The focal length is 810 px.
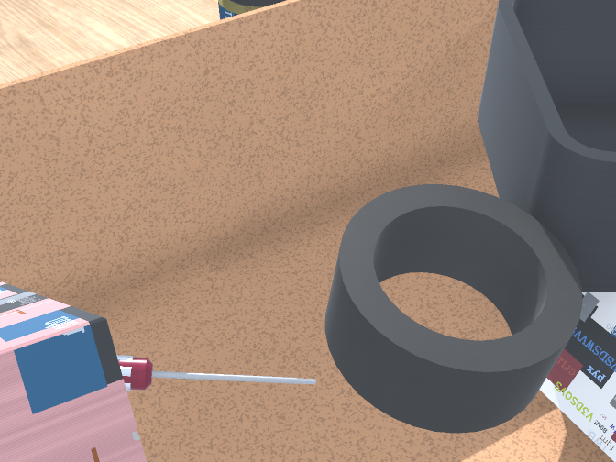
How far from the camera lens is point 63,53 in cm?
244.2

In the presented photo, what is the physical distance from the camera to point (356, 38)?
528mm

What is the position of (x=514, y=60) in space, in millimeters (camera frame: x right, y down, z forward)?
(106, -87, 418)

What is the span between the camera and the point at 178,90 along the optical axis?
0.48 m

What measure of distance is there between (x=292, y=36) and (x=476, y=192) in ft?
0.58

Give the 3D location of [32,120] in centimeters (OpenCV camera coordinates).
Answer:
(-15.2, -6.1, 44.0)

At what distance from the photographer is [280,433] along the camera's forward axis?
17.72 inches

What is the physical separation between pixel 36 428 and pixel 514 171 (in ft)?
0.94

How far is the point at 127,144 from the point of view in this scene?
481 mm

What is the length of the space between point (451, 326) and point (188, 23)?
7.327 feet

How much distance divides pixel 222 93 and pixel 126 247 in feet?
0.39

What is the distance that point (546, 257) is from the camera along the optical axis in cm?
36.4

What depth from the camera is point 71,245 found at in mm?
500

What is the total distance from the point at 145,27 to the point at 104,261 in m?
2.17

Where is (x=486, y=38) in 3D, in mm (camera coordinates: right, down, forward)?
(129, -139, 591)

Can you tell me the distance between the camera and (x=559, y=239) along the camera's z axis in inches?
14.76

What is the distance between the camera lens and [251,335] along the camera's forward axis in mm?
507

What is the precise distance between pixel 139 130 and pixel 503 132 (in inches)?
8.28
